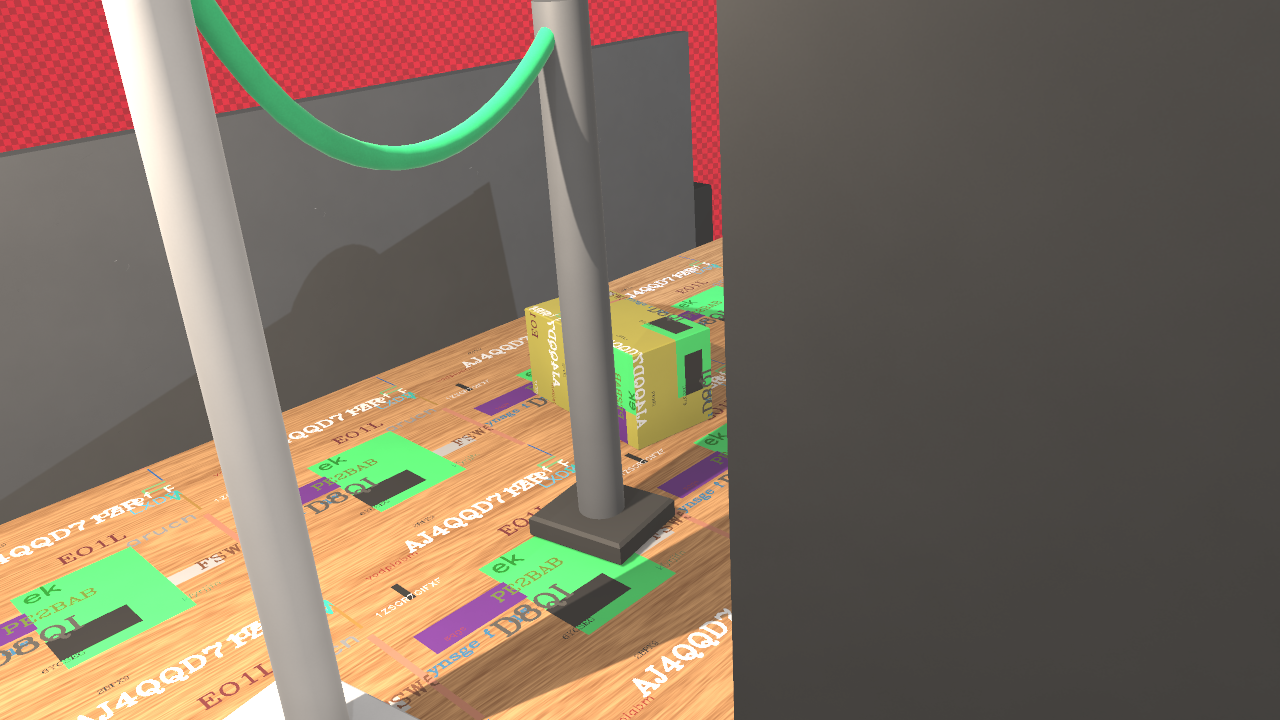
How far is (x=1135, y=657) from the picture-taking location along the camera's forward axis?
1.084ft

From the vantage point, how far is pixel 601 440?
592 millimetres

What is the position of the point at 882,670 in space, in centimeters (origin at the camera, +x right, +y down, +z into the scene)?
(8.9, 11.4, 37.4)

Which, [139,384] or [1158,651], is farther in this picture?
[139,384]

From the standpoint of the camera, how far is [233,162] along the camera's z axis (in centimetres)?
80.3

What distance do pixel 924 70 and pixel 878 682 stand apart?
0.220m

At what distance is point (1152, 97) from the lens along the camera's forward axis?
0.266 metres

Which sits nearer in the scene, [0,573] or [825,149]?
[825,149]

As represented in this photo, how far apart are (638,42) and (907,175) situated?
0.849 meters

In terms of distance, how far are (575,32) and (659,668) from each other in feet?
1.046

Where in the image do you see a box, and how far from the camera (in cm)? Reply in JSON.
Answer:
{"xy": [644, 367], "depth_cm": 69.9}

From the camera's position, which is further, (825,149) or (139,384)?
(139,384)

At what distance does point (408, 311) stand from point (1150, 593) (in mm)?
752

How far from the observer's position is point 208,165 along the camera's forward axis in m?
0.347

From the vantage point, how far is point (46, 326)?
732 mm

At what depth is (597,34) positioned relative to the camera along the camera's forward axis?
132.26 inches

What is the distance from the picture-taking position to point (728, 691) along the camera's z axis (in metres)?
0.494

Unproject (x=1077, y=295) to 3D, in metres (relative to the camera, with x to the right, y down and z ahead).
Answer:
(0.126, -0.019, 0.293)
